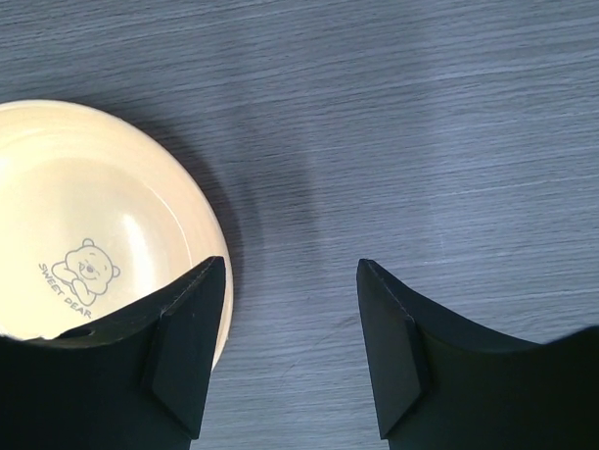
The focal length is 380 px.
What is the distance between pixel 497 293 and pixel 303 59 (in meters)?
0.176

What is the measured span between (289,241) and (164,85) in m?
0.113

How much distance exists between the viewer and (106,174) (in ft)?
0.706

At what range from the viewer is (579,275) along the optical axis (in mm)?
225

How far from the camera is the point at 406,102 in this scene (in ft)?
0.688

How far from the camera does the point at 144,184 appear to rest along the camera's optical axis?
215mm

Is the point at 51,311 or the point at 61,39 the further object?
the point at 51,311

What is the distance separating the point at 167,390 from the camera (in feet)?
0.282

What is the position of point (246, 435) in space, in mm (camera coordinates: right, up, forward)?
(-36, -141, 256)

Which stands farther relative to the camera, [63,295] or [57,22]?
[63,295]

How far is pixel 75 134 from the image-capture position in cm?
20.4

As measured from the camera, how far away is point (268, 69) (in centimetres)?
20.9

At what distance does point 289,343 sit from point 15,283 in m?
0.174

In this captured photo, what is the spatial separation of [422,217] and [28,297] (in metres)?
0.245

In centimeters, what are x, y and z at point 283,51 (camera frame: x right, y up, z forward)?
(-0.9, 9.5, 20.7)

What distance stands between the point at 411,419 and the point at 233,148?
172 mm

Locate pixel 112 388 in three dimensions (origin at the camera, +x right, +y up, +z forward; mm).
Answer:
(-30, -26, 61)

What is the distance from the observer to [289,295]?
0.770 feet

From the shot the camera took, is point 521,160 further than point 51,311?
No

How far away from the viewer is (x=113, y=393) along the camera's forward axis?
0.061m

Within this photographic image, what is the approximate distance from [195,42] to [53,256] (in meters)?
0.152
